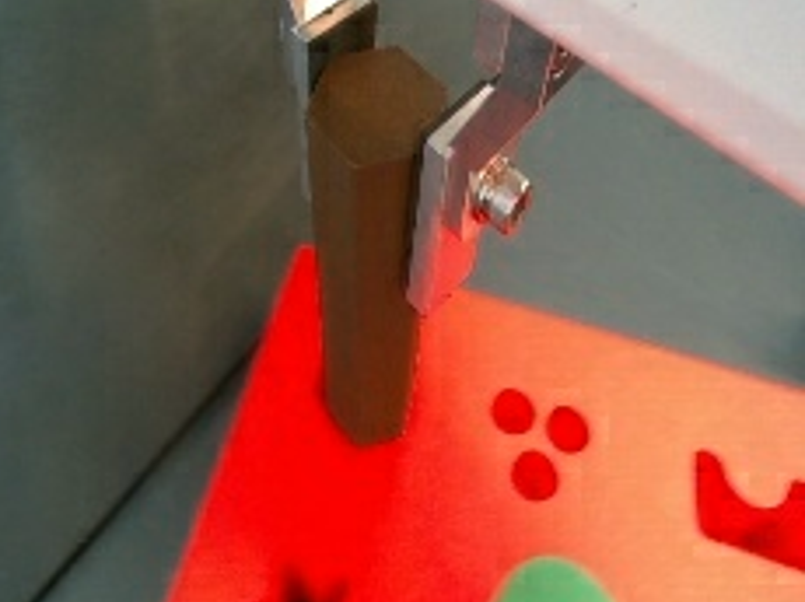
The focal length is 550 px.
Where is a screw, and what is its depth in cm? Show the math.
Position in the image: (502, 194)
Opposite edges: (473, 178), (527, 209)
Size in pixels = √((527 − 473)² + (209 − 178)²) = 62 px
Real size ≈ 1.2 cm
Distance = focal length × real size ÷ size in pixels = 550 × 1.2 ÷ 62 = 10.6 cm
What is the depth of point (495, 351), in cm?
21.5
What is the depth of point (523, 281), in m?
0.296
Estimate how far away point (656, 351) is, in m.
0.214
